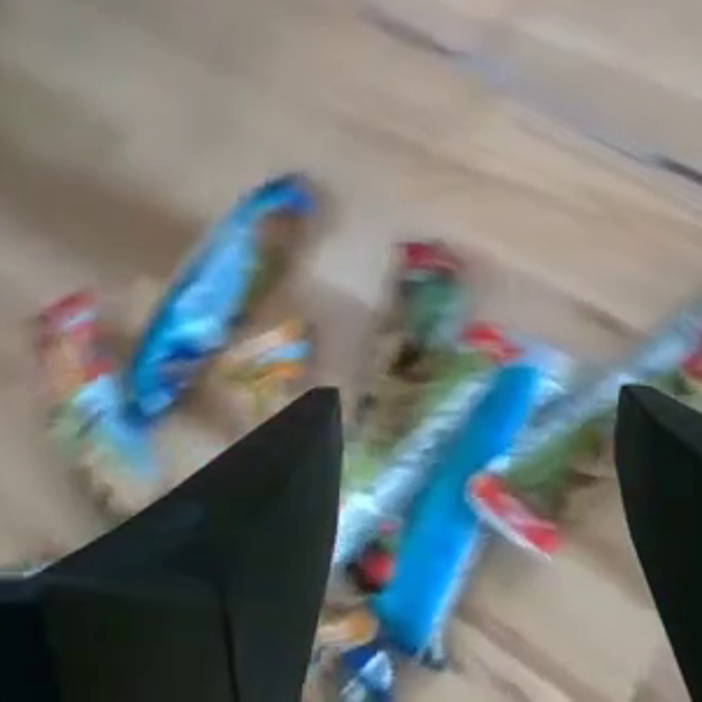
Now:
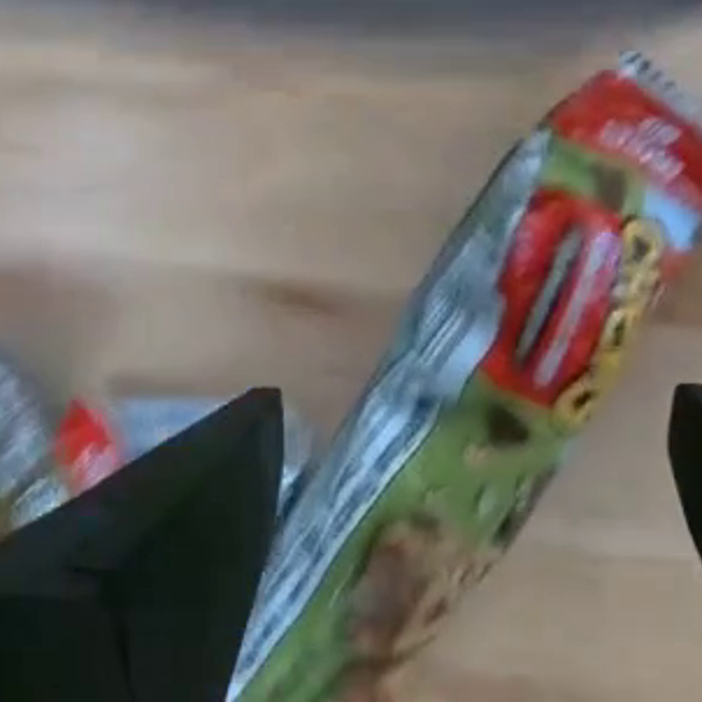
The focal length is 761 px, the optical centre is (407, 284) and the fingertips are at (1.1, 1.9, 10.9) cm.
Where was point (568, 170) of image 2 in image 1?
out of view
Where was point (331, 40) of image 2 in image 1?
[655, 211]
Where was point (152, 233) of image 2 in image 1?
[539, 265]
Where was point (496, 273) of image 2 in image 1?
[699, 325]
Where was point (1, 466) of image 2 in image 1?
[441, 327]
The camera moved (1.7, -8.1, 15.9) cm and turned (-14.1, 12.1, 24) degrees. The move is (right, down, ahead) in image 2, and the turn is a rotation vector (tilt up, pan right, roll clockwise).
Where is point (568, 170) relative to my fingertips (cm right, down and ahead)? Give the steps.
Match in image 1: out of view, so can't triangulate
Depth by eye: about 11.1 cm
Right of the camera = (x - centre x) * depth / focal length = (568 - 407) * 11.1 / 761 = 2.3 cm
Down from the camera = (y - centre y) * depth / focal length = (170 - 284) * 11.1 / 761 = -1.7 cm
From the fingertips = (right, down, depth) - fingertips = (2.3, -1.7, 11.1) - (1.1, 1.9, 10.9) = (1.2, -3.6, 0.2) cm
Between the fingers? no
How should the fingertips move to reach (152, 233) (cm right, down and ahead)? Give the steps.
Match in image 1: (539, 265)
Lens distortion: small
Without the rotation = (539, 265) rotated by (14.1, -12.1, -24) degrees = (323, 58)
Parallax in y = 58 - 233 = -175 px
Pixels from centre = 58 - 284 = -226 px
Depth = (focal length * move down - pixels from centre * move ahead) / parallax = (761 * (-8.1) - (-226) * 15.9) / (-175) = (-6164.1 - (-3593.4)) / (-175) = -2570.7 / (-175) = 14.7 cm
Right of the camera = (x - centre x) * depth / focal length = (152 - 407) * 14.7 / 761 = -4.9 cm
Down from the camera = (y - centre y) * depth / focal length = (233 - 284) * 14.7 / 761 = -1.0 cm
From the fingertips = (right, down, depth) - fingertips = (-4.9, -1.0, 14.7) - (1.1, 1.9, 10.9) = (-6.0, -2.9, 3.8) cm
Between the fingers? no
